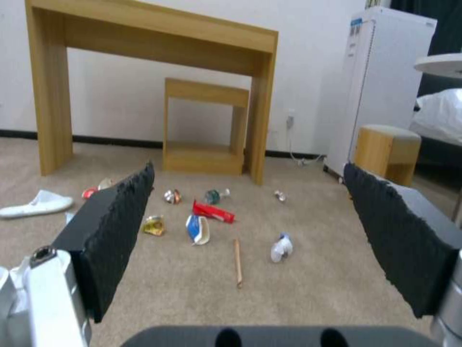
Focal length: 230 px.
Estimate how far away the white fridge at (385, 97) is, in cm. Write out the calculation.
Real size ≈ 57.0 cm
Edges: (339, 87), (413, 104)
Apparent size = √((413 - 339)² + (104 - 87)²) = 76 px
Distance from the camera = focal length × real size / apparent size = 230 × 57.0 / 76 = 172.5 cm
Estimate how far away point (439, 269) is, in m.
0.07
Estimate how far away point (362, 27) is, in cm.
169.7
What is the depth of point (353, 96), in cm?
175.8
